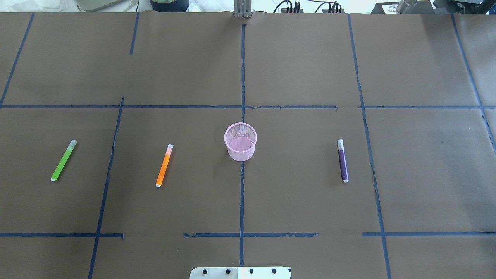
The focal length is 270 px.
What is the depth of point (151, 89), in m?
0.92
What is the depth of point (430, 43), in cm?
99.0
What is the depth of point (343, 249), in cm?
74.5
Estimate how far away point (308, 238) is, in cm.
75.7
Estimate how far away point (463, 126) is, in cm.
88.3
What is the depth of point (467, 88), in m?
0.93
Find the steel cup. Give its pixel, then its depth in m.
(403, 7), 1.077 m
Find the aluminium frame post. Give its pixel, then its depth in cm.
(242, 8), 99.0 cm
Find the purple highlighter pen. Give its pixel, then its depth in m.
(343, 164), 0.824 m
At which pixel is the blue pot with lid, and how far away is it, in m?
(163, 6), 1.099 m
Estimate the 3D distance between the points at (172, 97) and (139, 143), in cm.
18.3
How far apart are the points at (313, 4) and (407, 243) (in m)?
1.01
